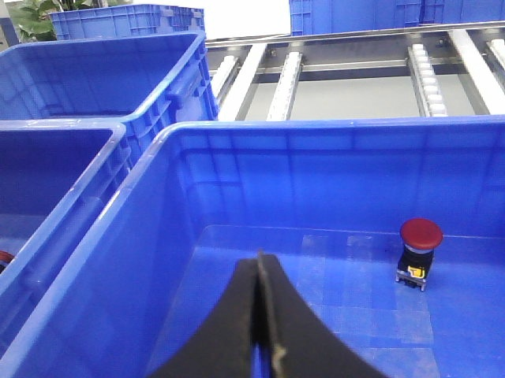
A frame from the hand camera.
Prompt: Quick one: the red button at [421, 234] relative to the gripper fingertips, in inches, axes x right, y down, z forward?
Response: (6.6, 0.9, 10.7)

